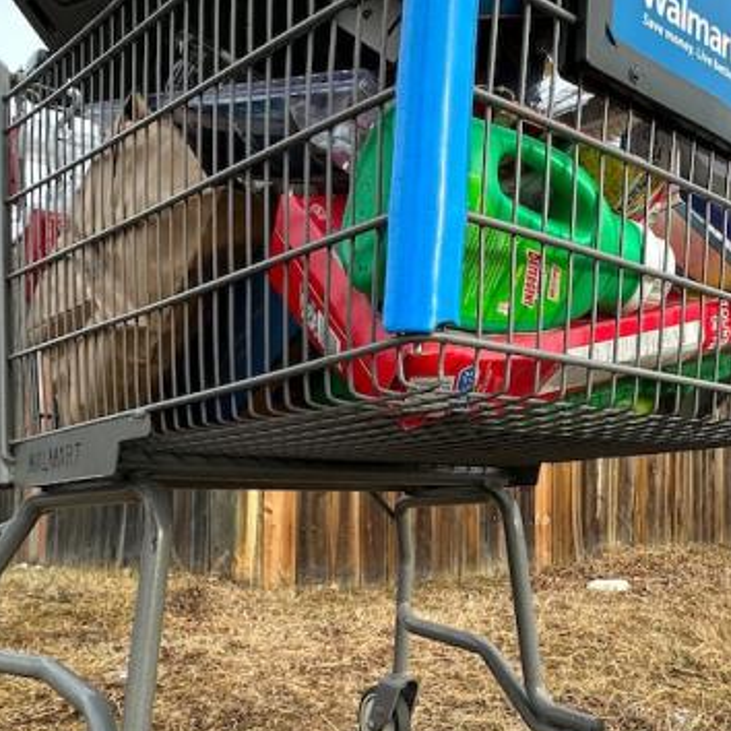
The range offset of the tan stuffed item in cart @ (124, 273) beyond the green package with print @ (504, 257) is 8.6 inches.
When the red plastic item in cart @ (471, 360) and the spot at (696, 269) are compared by distance to the camera, the closer is the red plastic item in cart @ (471, 360).
Checking the spot at (430, 56) against the spot at (21, 409), the farther from the camera turns out to be the spot at (21, 409).
In the real scene, the red plastic item in cart @ (471, 360) and the tan stuffed item in cart @ (124, 273) are separated by 17.7 inches, point to point.
Taking depth into account, the green package with print @ (504, 257) and the spot at (430, 56) are 6.9 inches apart.
